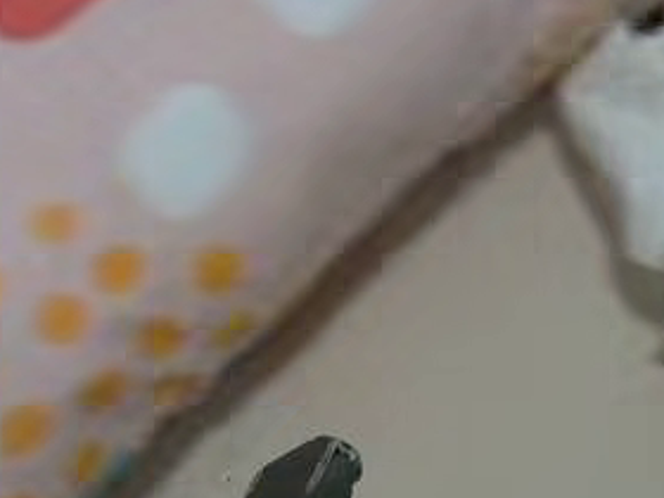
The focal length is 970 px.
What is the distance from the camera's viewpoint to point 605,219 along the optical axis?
384 mm

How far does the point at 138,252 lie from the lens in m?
0.300

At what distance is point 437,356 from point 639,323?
0.257ft

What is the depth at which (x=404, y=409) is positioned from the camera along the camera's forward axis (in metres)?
0.361

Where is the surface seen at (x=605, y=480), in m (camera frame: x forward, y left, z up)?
(0.329, -0.097, -0.082)

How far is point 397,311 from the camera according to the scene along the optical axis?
15.10 inches

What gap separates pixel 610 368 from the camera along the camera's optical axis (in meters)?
0.350

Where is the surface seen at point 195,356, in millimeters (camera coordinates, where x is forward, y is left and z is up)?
(316, 43, -35)

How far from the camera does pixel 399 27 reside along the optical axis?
0.318 meters

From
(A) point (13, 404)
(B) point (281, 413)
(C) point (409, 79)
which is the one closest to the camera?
(A) point (13, 404)

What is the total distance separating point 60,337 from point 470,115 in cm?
15.7

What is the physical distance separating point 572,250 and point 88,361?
190 mm

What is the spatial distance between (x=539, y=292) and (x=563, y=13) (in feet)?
0.342

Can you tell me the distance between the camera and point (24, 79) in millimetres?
317

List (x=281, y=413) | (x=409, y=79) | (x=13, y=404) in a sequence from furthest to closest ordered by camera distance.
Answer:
(x=281, y=413) → (x=409, y=79) → (x=13, y=404)

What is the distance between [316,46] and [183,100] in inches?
1.74

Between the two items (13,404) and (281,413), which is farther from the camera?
(281,413)

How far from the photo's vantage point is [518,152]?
41.0 cm

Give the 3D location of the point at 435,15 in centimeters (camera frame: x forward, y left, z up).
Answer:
(32.2, -3.4, 7.5)

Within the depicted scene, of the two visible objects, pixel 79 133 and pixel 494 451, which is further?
pixel 494 451

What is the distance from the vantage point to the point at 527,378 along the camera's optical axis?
0.356m

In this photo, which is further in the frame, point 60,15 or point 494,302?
point 494,302

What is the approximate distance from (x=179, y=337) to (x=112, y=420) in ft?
0.107
